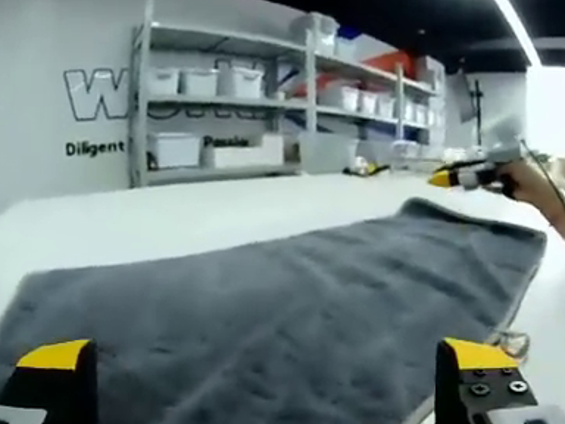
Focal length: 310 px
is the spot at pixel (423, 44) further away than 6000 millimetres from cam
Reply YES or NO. NO.
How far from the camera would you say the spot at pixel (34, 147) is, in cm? 189.9 centimetres.
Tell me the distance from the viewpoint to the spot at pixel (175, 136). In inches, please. 90.6 inches.
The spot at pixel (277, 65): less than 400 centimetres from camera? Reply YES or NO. YES.
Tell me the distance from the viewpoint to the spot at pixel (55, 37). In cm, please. 178.6 centimetres.
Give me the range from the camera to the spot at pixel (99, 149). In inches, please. 90.0 inches.
